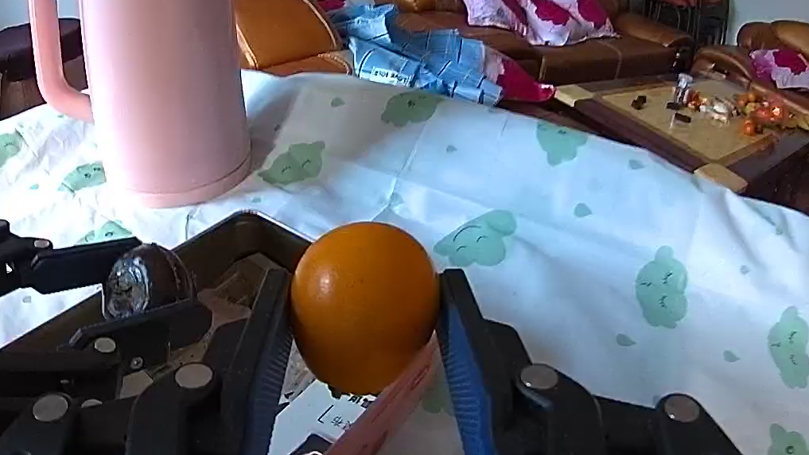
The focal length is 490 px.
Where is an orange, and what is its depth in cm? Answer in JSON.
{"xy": [366, 285], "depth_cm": 10.1}
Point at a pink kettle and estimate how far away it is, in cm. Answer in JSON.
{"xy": [163, 103], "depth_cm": 35.0}
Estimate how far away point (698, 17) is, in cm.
300.4
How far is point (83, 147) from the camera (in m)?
0.451
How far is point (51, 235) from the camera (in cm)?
33.2
